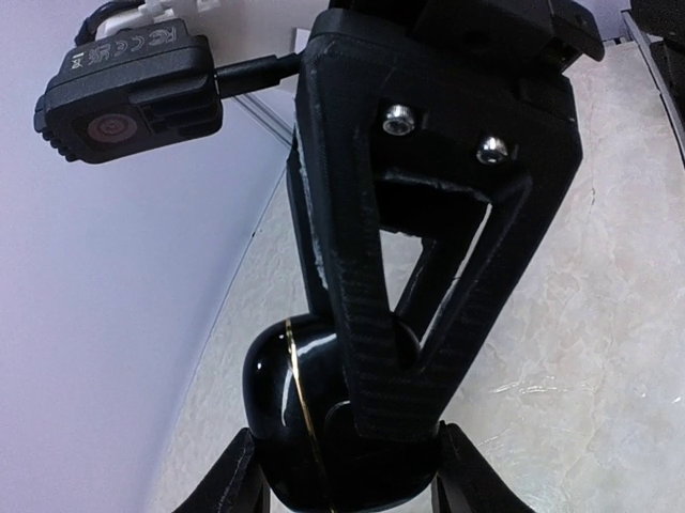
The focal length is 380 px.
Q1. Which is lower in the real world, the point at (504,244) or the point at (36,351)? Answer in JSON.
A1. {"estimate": "point at (504,244)"}

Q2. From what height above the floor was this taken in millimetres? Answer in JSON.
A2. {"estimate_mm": 293}

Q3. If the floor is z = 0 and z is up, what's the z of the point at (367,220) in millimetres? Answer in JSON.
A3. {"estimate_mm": 253}

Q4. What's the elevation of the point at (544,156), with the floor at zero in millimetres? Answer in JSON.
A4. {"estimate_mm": 234}

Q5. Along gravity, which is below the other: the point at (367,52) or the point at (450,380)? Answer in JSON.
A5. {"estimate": "point at (450,380)"}

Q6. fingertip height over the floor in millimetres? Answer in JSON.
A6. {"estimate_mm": 212}

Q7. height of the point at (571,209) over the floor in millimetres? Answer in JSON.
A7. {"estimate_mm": 0}

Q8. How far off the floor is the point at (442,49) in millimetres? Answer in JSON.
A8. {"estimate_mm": 261}

